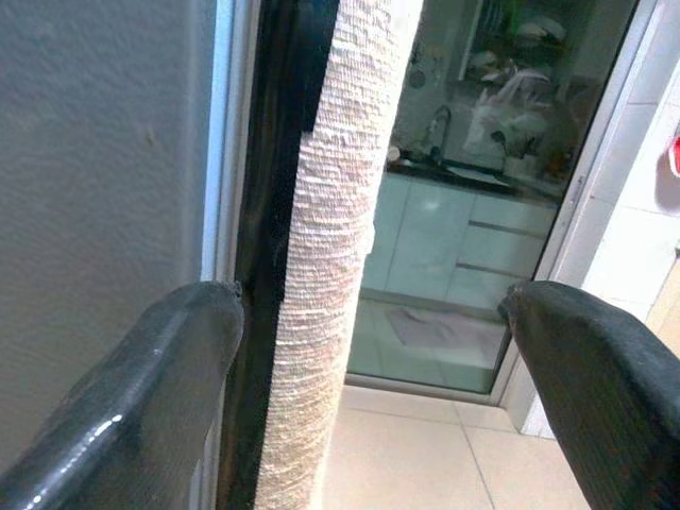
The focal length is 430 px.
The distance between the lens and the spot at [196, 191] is 10.3 cm.
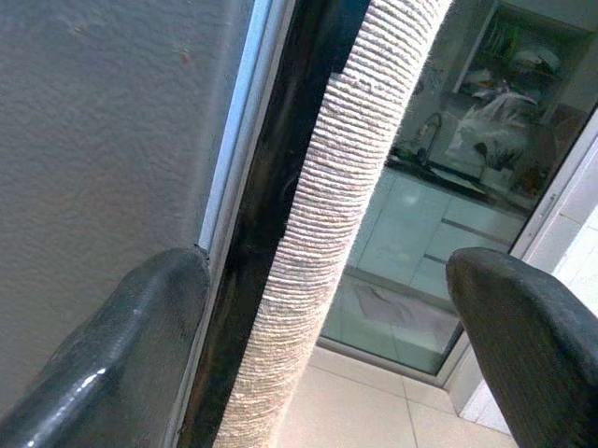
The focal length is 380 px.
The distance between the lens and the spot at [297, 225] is 9.8 cm.
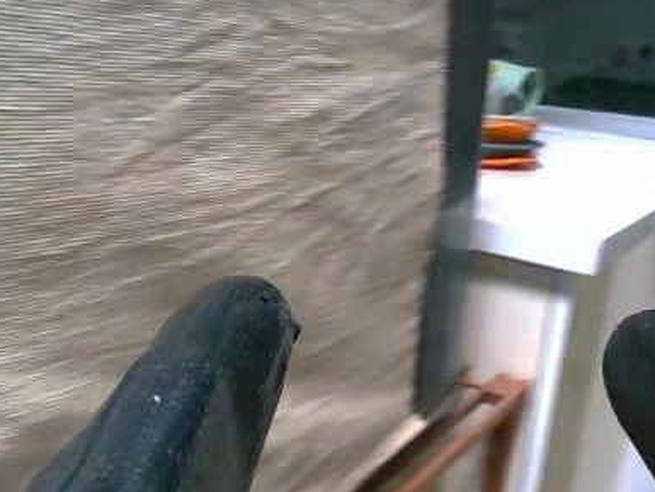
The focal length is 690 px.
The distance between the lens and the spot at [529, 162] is 92.0 cm.
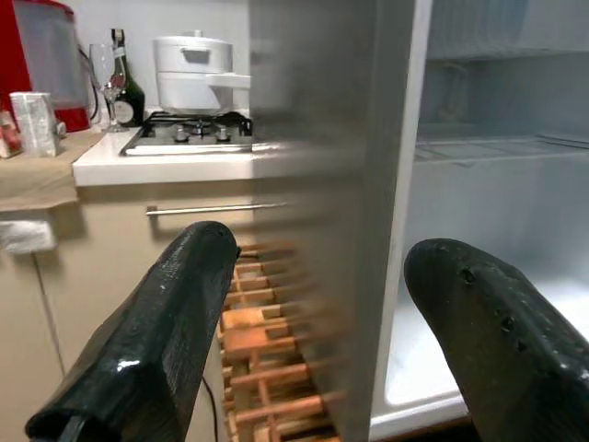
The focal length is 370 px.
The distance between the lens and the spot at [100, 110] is 101.9 cm.
